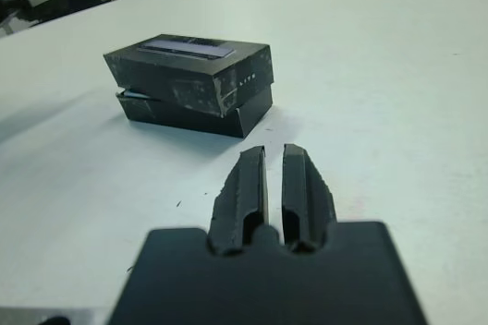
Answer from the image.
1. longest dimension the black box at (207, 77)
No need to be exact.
Approx. 12cm
